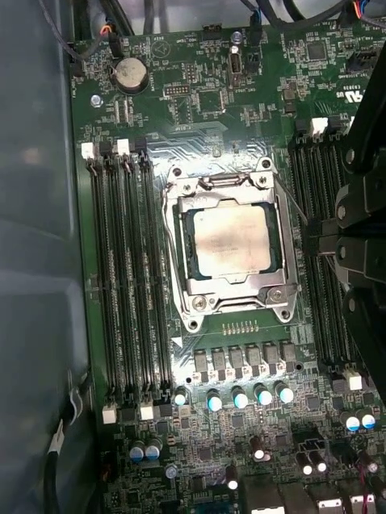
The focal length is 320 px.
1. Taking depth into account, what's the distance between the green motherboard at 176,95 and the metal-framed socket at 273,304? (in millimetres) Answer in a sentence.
The actual distance between the green motherboard at 176,95 and the metal-framed socket at 273,304 is close to 147 mm.
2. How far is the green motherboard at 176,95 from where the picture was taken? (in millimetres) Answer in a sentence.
The green motherboard at 176,95 sits 208 mm from the camera.
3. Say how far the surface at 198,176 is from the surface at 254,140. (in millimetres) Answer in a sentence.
The distance from the surface at 198,176 to the surface at 254,140 is 44 mm.
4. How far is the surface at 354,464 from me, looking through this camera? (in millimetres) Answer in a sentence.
Measured from the camera, the surface at 354,464 is 169 mm away.
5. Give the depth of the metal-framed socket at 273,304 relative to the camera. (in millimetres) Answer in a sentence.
The photo places the metal-framed socket at 273,304 at a depth of 191 mm.
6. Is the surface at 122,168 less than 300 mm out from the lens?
yes
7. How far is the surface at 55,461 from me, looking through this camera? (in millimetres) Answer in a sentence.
The surface at 55,461 is at a depth of 138 mm.
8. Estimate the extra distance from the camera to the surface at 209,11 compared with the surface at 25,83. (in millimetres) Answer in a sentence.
Relative to the surface at 25,83, the surface at 209,11 is further back by 79 mm.
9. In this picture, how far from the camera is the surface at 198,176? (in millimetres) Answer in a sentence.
The estimated depth of the surface at 198,176 from the camera is 202 mm.
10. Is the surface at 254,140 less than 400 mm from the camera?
yes
